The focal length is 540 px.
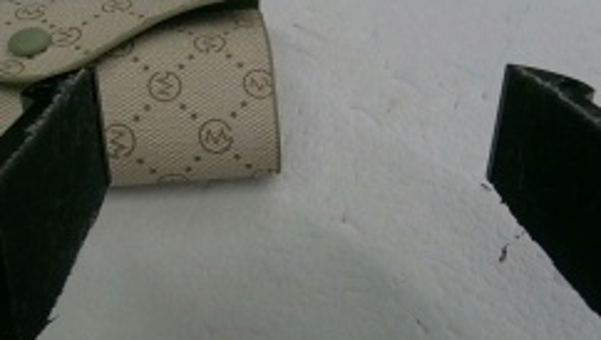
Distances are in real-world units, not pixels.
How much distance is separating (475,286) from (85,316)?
9.4 cm

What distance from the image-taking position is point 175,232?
0.139m

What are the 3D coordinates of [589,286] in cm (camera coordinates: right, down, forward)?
(4.4, 1.8, 8.8)

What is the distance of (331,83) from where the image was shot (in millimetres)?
172

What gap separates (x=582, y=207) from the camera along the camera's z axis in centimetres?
8.9

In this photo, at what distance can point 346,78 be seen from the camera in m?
0.174

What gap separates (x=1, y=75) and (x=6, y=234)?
0.223 feet

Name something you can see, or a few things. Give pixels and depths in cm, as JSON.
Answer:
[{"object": "pouch", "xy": [189, 102], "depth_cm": 13.2}]

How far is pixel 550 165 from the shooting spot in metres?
0.095

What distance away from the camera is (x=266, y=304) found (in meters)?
0.131

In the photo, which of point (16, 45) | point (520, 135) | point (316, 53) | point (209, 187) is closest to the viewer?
point (520, 135)

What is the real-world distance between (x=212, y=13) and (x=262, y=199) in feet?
0.187

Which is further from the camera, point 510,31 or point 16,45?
point 510,31

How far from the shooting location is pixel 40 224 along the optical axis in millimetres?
78

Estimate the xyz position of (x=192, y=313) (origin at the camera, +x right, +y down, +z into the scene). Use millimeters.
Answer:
(-26, 34, 128)

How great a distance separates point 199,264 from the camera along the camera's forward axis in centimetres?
13.5

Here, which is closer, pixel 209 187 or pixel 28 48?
pixel 28 48

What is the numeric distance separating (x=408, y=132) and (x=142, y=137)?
0.257 feet
